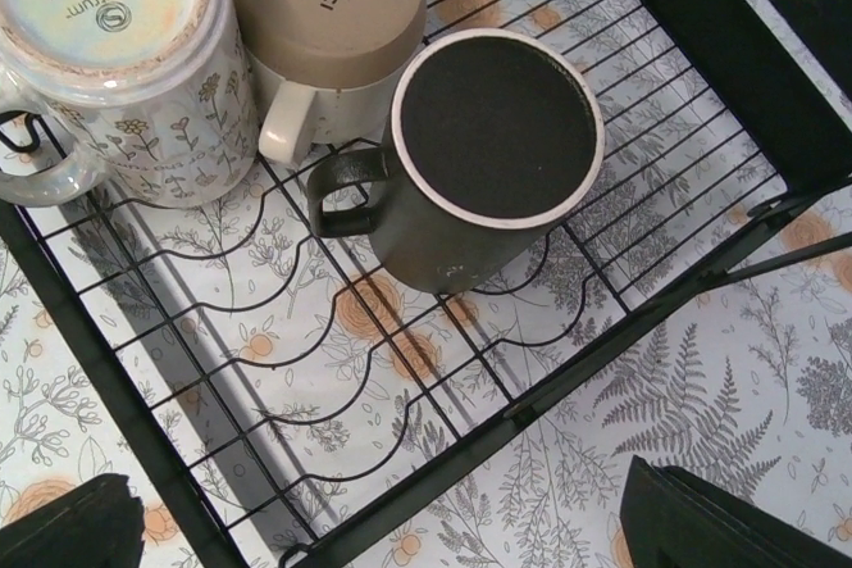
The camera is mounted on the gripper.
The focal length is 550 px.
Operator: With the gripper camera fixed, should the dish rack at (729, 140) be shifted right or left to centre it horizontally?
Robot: left
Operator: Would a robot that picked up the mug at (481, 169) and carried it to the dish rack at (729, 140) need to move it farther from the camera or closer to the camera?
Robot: farther
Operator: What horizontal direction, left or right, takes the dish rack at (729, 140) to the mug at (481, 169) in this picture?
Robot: left
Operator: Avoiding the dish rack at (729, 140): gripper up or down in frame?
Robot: down
